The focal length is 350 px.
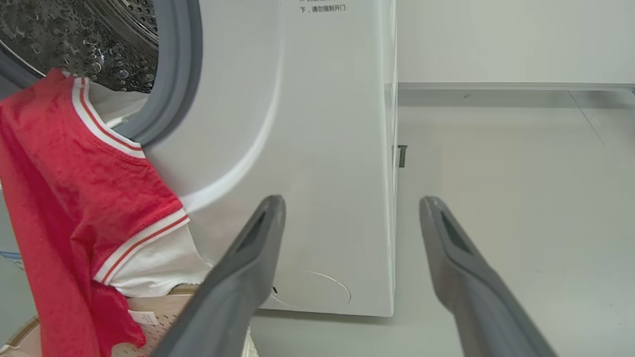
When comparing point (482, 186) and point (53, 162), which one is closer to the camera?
point (53, 162)

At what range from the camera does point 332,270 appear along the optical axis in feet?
1.31

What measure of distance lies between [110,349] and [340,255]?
0.30 m

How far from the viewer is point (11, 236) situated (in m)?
0.46

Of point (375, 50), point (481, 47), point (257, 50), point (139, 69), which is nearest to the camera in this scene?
point (375, 50)

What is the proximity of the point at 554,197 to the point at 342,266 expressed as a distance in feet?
1.58

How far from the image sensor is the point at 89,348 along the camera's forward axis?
361mm

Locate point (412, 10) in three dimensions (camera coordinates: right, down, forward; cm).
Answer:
(20.2, -36.0, 74.2)

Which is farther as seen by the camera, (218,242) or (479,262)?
(218,242)

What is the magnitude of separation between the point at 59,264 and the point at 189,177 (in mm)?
161

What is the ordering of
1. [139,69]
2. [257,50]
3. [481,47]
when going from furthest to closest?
[481,47] > [139,69] > [257,50]

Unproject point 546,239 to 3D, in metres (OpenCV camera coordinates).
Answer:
(0.387, 0.102, 0.552)

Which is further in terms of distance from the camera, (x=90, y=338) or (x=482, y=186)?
(x=482, y=186)

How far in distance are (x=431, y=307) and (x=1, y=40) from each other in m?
0.63

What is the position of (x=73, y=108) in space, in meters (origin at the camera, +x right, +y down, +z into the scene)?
(-0.242, -0.069, 0.355)

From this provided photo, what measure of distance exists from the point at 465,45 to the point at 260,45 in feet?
2.15

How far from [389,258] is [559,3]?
0.66 metres

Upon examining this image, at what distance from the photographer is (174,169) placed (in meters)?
0.35

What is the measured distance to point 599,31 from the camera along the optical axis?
2.224 feet

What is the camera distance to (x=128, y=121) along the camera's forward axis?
1.064ft

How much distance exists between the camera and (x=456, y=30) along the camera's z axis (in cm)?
74.4

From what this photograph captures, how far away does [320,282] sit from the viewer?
16.48 inches

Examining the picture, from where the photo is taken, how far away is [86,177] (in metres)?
0.34
